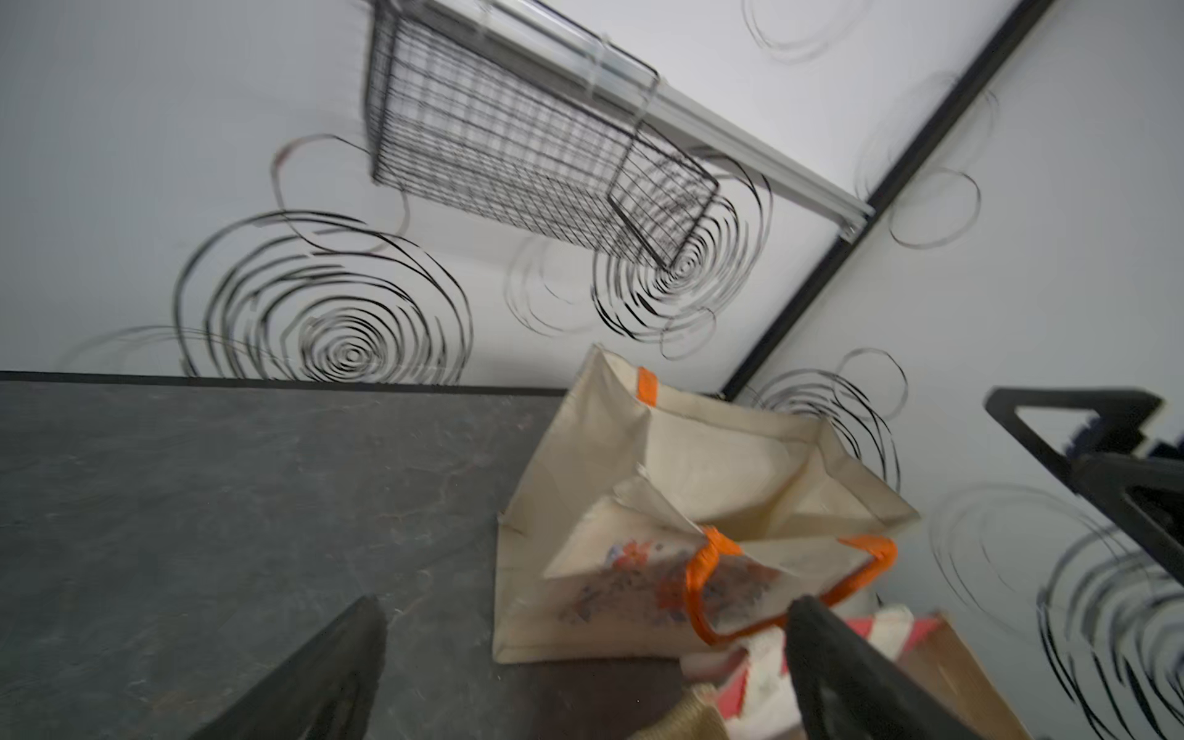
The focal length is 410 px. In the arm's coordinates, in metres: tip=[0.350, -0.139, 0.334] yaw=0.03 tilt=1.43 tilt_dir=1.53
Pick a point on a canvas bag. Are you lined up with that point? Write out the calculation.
Canvas bag: at (710, 460)
Where the gripper would land if lowered vertically: below the picture
Offset right in the picture ≈ 0.225 m
Offset up in the picture ≈ 0.271 m
Picture right, in the arm's axes = (cos(yaw), sin(yaw)) = (cos(0.03), sin(0.03)) = (1.000, 0.030)
Picture up, in the arm's axes = (-sin(yaw), cos(yaw)) = (-0.030, 1.000)
Move = offset right × picture right + offset up × picture up = 0.225 × (1.000, 0.030) + 0.271 × (-0.030, 1.000) = (0.217, 0.278) m
Goal = tip + move = (0.350, -0.139) + (0.217, 0.278) = (0.567, 0.139) m
Length of the move = √(0.217² + 0.278²) = 0.353 m
Lined up (within 0.02 m)? 0.353 ≥ 0.02, so no
